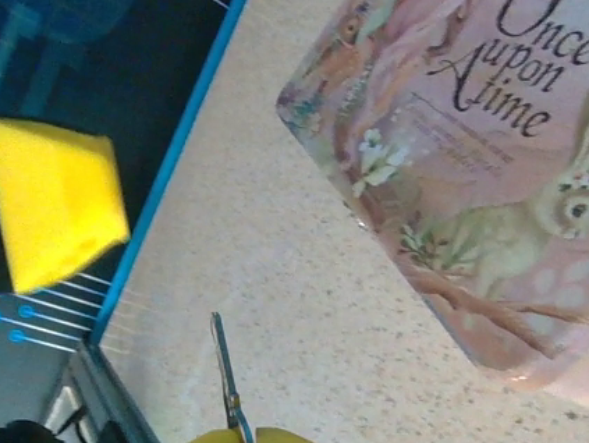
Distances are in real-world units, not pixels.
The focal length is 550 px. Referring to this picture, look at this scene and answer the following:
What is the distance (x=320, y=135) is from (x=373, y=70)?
0.043m

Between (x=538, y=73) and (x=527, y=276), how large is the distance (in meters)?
0.079

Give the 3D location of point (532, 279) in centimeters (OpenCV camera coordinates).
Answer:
(7.6, 1.9, 18.2)

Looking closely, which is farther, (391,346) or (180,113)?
(180,113)

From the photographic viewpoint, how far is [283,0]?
63.0cm

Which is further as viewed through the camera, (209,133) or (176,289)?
(209,133)

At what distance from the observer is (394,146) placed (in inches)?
10.16

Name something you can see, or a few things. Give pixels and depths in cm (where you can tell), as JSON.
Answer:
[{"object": "key", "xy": [226, 376]}, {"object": "pink tin", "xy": [506, 169], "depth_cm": 20.6}]

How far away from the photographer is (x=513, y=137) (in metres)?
0.209

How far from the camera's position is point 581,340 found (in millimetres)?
167

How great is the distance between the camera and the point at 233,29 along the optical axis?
0.752 meters

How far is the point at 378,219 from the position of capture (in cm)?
24.7

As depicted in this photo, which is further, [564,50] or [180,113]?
[180,113]

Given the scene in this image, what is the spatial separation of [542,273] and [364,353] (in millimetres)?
174

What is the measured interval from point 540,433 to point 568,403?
1.8 cm

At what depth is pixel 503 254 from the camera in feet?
0.634

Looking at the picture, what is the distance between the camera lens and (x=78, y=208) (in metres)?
0.150

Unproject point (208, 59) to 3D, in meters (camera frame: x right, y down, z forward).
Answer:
(-0.124, -0.230, 0.781)
